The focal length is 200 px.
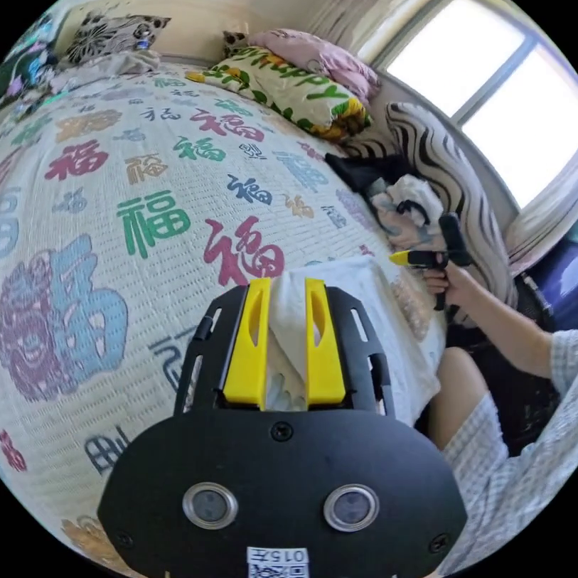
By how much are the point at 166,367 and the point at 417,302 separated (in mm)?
521

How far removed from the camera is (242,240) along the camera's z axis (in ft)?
0.84

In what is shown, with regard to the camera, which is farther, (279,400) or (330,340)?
(279,400)

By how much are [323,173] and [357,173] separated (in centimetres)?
14.5

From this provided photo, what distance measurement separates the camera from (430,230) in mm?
481

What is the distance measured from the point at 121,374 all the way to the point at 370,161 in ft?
2.83

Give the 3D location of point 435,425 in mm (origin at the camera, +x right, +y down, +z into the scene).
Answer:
(342, 327, 331)

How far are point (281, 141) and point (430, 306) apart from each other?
0.64 meters

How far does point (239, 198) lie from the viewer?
0.939 feet

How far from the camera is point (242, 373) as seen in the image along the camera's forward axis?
7.0 cm

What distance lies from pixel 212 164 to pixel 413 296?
0.53 meters

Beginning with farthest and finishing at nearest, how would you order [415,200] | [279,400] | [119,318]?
[415,200] > [279,400] > [119,318]

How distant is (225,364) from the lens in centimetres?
7.2

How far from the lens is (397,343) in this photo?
0.33 meters

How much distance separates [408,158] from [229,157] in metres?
0.67

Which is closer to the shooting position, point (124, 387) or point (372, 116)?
point (124, 387)

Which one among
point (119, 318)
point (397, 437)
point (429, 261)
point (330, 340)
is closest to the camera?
point (397, 437)

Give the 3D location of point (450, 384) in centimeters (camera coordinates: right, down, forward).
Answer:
(38.6, 23.7, 35.8)

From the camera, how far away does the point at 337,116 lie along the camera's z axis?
60.9 cm

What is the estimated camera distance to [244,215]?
27.6cm

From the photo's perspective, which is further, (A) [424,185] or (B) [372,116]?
(B) [372,116]

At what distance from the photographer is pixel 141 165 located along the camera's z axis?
22.3 centimetres

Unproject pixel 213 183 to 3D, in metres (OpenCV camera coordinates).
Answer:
(-0.120, -0.166, 0.275)
